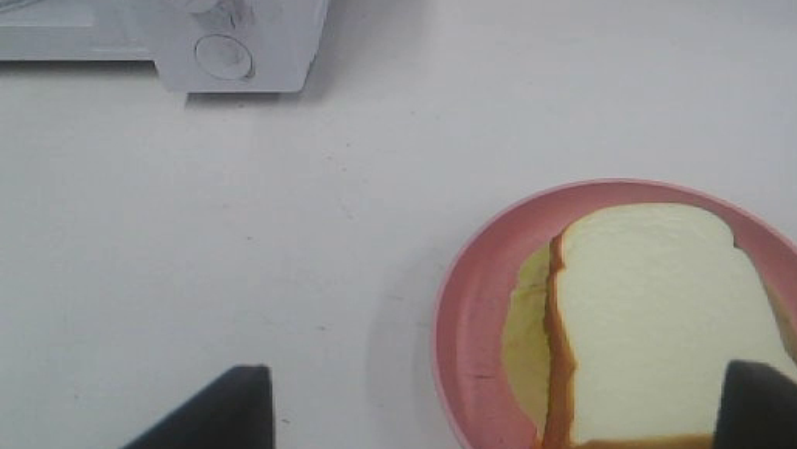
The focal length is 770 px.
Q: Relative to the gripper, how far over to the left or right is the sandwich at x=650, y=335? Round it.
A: Right by 3 inches
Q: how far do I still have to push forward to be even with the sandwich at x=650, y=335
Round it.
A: 8 inches
